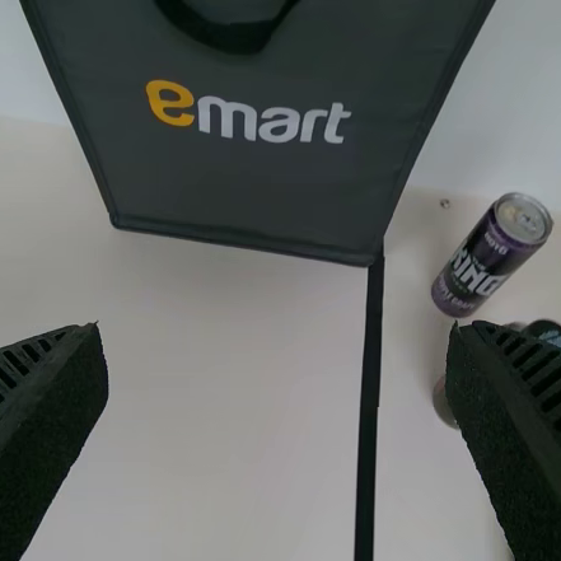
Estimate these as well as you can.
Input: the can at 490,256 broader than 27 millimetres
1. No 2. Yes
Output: 2
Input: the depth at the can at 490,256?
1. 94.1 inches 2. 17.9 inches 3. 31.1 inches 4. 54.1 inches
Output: 2
